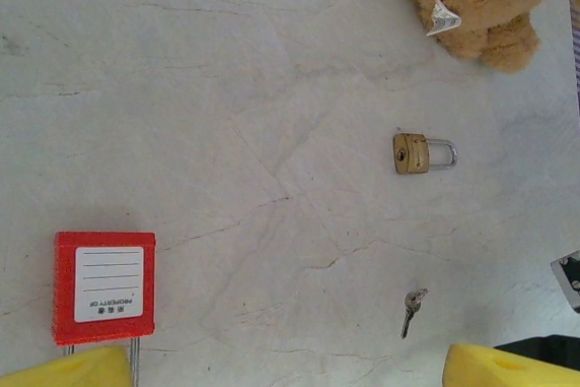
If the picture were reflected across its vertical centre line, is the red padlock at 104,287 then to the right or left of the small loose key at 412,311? right
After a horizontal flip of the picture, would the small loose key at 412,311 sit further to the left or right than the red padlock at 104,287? left
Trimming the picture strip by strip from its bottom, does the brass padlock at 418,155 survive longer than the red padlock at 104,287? yes
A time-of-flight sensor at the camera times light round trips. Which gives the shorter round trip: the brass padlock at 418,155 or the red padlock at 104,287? the red padlock
